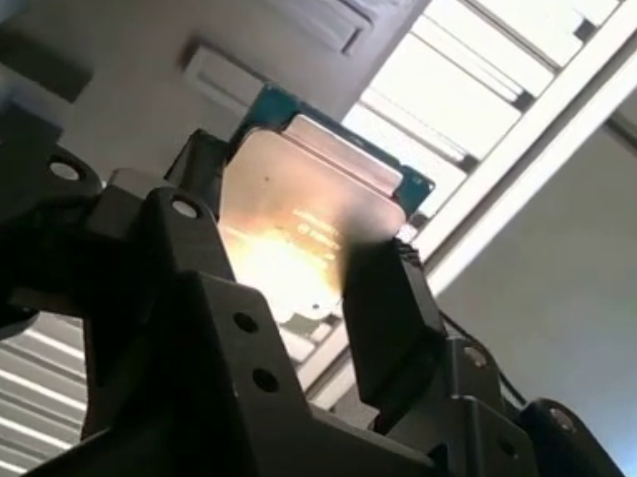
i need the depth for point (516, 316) I'd estimate 149.3 centimetres.
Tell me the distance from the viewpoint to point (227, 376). 7.4 centimetres or so.
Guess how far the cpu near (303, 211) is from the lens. Close to 13.9 centimetres.
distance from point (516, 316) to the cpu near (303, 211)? ~143.6 centimetres
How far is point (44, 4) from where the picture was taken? 27.3 centimetres or so.
